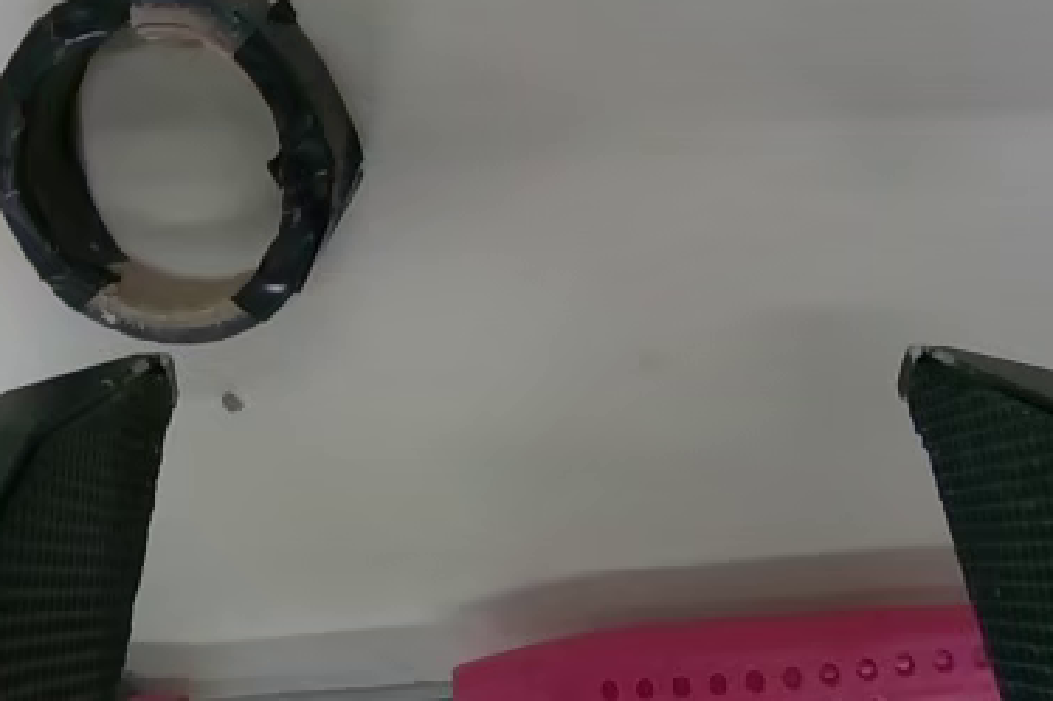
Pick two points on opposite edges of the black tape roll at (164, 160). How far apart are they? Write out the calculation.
Actual span ≈ 4.4 cm
Edge pixels: (14, 236), (331, 77)
Span in pixels = √((331 − 14)² + (236 − 77)²) = 355 px
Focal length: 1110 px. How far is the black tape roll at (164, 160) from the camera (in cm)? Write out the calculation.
Depth = focal length × actual span / span in pixels = 1110 × 4.4 / 355 = 13.8 cm
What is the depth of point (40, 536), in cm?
7.2
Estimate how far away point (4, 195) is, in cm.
13.4
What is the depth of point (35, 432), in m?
0.07
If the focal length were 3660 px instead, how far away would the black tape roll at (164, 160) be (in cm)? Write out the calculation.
Depth = focal length × actual span / span in pixels = 3660 × 4.4 / 355 = 45.4 cm
